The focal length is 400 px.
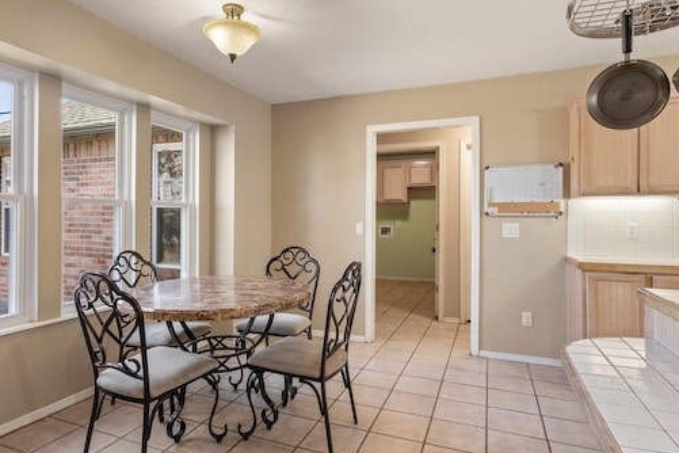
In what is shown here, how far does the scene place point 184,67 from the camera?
3094mm

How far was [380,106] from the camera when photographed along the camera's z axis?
3.96m

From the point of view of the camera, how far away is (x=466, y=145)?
478 cm

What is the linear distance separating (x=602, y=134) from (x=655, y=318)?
1952 millimetres

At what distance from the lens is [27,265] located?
2.30 m

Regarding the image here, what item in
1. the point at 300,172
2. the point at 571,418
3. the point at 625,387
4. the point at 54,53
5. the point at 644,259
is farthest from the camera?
the point at 300,172

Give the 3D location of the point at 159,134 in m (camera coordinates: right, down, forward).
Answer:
(-1.58, -0.80, 3.39)

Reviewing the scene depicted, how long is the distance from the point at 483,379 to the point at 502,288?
0.85 m

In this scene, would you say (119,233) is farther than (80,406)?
Yes

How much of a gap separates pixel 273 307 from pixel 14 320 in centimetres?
163

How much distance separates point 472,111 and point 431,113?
35cm

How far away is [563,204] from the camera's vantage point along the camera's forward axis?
135 inches

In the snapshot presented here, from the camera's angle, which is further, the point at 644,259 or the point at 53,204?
the point at 644,259

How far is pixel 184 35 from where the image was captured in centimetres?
266

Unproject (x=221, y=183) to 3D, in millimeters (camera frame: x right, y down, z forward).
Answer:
(-1172, -422, 3874)

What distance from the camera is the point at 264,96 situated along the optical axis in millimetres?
4081

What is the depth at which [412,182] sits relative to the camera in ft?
24.2

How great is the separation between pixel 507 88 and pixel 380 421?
288 centimetres

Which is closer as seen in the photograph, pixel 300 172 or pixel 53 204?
pixel 53 204

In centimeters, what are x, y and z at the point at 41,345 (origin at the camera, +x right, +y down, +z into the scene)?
(-181, 72, 231)

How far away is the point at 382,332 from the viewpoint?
4.33 metres

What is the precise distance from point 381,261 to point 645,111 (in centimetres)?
623

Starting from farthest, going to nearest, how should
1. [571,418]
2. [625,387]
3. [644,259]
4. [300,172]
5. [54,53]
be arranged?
1. [300,172]
2. [644,259]
3. [571,418]
4. [54,53]
5. [625,387]
